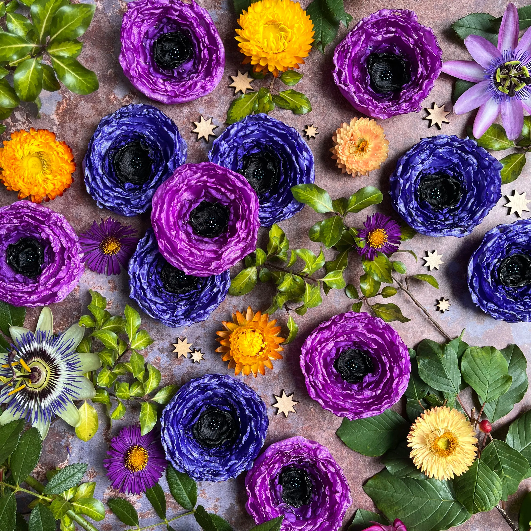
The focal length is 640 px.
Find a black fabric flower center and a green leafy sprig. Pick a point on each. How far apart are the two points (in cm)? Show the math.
Black fabric flower center: at (440, 190), depth ~ 39.8 cm
Green leafy sprig: at (114, 367), depth ~ 38.0 cm
Offset across the image ~ 22.4 cm
Depth offset = 39.8 - 38.0 = 1.8 cm
Total distance = sqrt(offset across the image**2 + depth offset**2) = sqrt(22.4**2 + 1.8**2) = 22.5 cm
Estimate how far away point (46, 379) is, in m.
0.376
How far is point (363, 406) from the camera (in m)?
0.386
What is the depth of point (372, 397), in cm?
38.7
